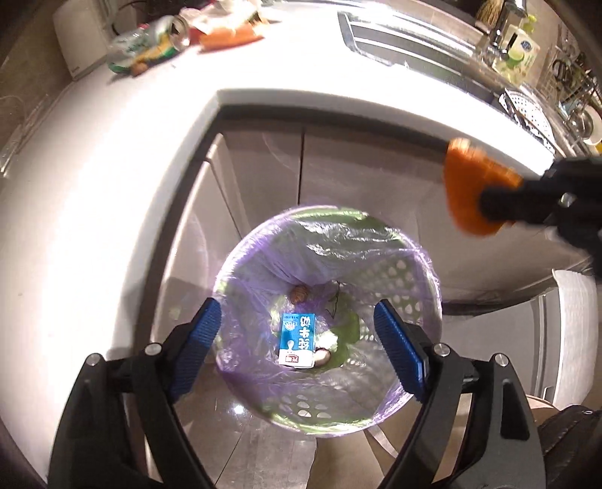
* **purple bag (x, y):** (409, 271)
